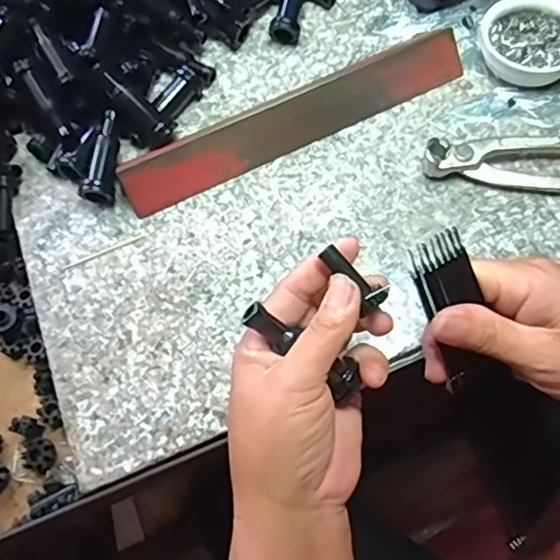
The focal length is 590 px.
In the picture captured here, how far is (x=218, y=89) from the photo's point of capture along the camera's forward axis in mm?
453

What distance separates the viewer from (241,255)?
0.394 metres

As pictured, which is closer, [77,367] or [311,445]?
[311,445]

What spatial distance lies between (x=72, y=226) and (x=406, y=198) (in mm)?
235

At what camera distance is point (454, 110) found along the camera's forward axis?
16.80 inches

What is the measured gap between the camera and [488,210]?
0.390 meters

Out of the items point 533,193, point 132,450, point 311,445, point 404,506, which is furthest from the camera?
point 404,506

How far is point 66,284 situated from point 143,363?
0.267 ft

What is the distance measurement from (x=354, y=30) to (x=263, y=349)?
30.3 cm

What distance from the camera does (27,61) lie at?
1.393 ft

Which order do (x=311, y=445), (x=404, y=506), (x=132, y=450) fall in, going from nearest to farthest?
(x=311, y=445), (x=132, y=450), (x=404, y=506)

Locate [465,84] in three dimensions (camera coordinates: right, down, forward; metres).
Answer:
(0.139, -0.147, 0.435)

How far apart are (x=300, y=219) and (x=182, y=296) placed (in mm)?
95

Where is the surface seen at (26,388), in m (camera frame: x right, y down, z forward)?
(-0.169, 0.072, 0.395)

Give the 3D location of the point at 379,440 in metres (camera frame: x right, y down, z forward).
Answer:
(0.152, 0.243, 0.893)

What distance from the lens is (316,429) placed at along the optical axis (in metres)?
0.260

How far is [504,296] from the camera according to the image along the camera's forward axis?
0.944 ft

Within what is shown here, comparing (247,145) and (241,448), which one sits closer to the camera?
(241,448)

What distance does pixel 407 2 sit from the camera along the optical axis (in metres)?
0.472

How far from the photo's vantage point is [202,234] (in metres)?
0.403

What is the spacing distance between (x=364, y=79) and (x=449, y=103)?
66 millimetres

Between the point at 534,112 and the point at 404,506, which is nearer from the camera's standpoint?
the point at 534,112
